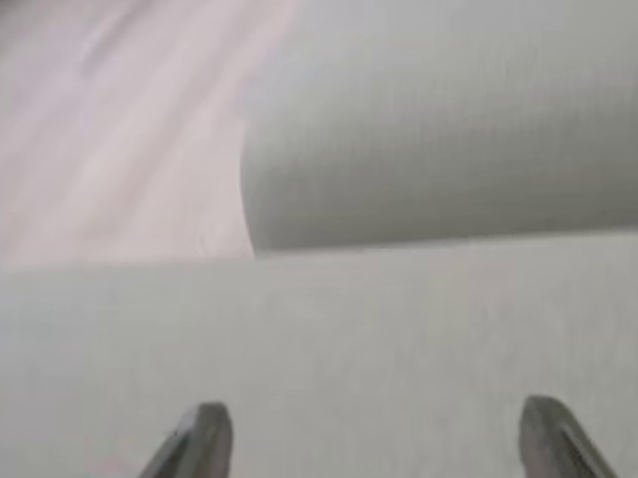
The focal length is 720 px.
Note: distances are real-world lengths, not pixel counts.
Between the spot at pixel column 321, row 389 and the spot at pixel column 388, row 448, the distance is 5.2 centimeters.
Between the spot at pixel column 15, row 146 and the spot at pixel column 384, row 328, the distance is 154.9 centimeters.
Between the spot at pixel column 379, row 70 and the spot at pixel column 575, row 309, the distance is 32.5 centimeters.
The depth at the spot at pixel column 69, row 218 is 137.3 centimeters.
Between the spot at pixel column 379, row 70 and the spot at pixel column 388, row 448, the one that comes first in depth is the spot at pixel column 388, row 448.
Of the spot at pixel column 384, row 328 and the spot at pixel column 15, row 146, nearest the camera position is the spot at pixel column 384, row 328.
